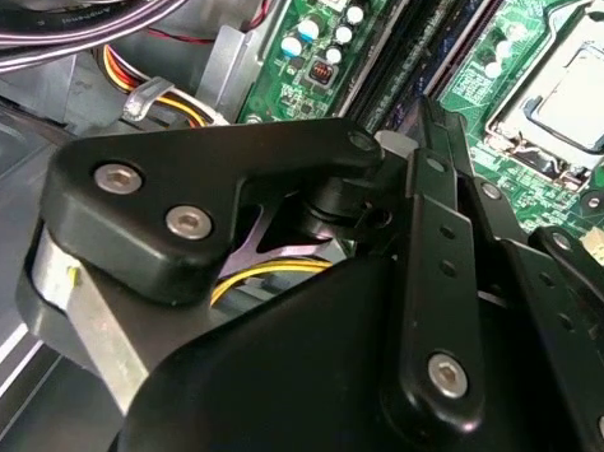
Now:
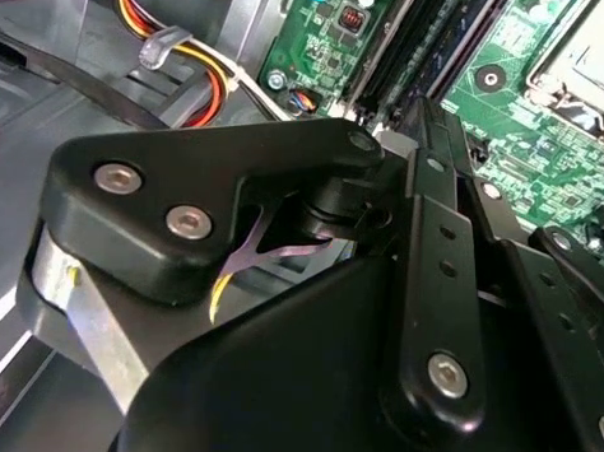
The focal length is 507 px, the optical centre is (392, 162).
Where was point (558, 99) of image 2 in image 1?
[515, 145]
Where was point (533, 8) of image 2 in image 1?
[489, 63]
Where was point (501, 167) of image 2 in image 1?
hidden
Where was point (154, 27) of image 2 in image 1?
[138, 80]
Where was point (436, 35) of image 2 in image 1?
[401, 85]
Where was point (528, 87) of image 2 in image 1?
[487, 133]
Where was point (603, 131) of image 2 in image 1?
[558, 174]
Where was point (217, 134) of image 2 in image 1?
on the gripper
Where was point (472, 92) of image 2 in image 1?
hidden
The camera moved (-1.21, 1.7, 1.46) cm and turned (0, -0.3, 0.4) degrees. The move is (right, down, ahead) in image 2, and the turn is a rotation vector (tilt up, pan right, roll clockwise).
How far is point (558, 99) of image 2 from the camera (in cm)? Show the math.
Match in image 1: (515, 145)
Lens distortion: small
Corrected for the turn = (515, 145) rotated by (0, 0.3, -0.4) degrees = (518, 144)
Disparity in y = 144 - 99 = 45 px
Pixels from centre = 144 - 162 = -18 px
Depth = (focal length * move down - pixels from centre * move ahead) / disparity = (507 * 1.7 - (-18) * 1.46) / 45 = (861.9 - (-26.28)) / 45 = 888.18 / 45 = 19.7 cm
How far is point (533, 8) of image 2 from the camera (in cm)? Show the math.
Match in image 1: (489, 63)
Lens distortion: small
Corrected for the turn = (489, 63) rotated by (0, 0.3, -0.4) degrees = (491, 62)
Disparity in y = 62 - 8 = 54 px
Pixels from centre = 62 - 162 = -100 px
Depth = (focal length * move down - pixels from centre * move ahead) / disparity = (507 * 1.7 - (-100) * 1.46) / 54 = (861.9 - (-146)) / 54 = 1007.9 / 54 = 18.7 cm
